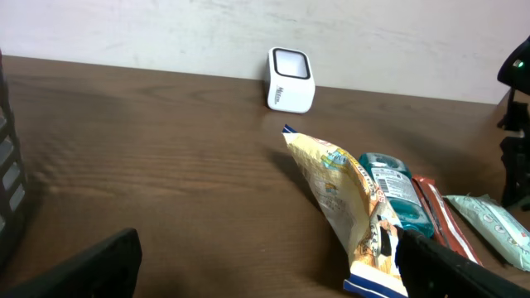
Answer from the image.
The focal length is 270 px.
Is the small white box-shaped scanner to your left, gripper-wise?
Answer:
Nope.
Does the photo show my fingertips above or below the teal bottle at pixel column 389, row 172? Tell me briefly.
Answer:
The fingertips appear below the teal bottle at pixel column 389, row 172 in the photo.
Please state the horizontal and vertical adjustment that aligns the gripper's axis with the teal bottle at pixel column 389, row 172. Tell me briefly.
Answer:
You'd move 16.8 centimetres to the right and 11.7 centimetres down.
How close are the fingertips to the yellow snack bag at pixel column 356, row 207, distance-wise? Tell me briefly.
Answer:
17.2 centimetres.
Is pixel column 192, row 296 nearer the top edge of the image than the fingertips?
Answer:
Nope.
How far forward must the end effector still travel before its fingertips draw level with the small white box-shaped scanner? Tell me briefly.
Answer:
Close to 42.8 centimetres.
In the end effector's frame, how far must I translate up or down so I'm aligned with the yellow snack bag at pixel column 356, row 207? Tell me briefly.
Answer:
The gripper should go 8.3 centimetres down.
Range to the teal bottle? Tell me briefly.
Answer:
The depth is 36.6 centimetres.
